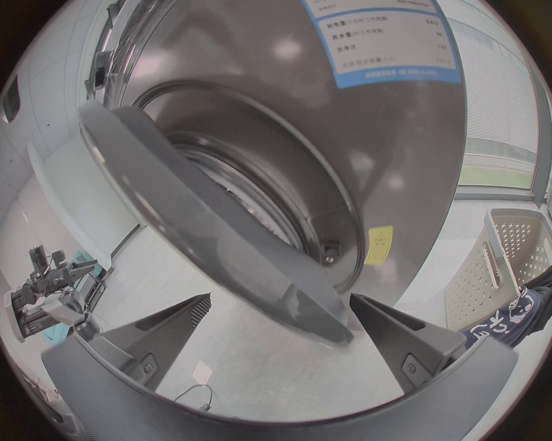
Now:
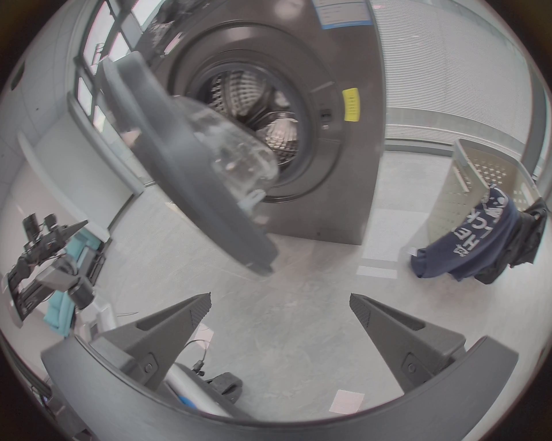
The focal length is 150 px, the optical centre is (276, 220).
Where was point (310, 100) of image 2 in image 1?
[308, 228]
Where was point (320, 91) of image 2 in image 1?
[325, 219]
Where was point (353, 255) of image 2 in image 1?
[360, 341]
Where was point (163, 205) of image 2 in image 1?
[166, 246]
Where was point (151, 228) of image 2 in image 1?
[151, 270]
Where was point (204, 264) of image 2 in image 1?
[200, 329]
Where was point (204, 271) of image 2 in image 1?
[199, 337]
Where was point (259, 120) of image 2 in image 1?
hidden
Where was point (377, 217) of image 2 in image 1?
hidden
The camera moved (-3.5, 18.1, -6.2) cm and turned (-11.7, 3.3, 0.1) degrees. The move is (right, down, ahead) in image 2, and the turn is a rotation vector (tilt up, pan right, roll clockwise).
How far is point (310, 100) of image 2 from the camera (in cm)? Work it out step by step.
In image 1: (308, 228)
Lens distortion: too large to triangulate
Estimated depth ~ 20.8 cm
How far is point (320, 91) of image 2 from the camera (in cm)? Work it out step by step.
In image 1: (325, 219)
Lens distortion: too large to triangulate
Estimated depth ~ 18.9 cm
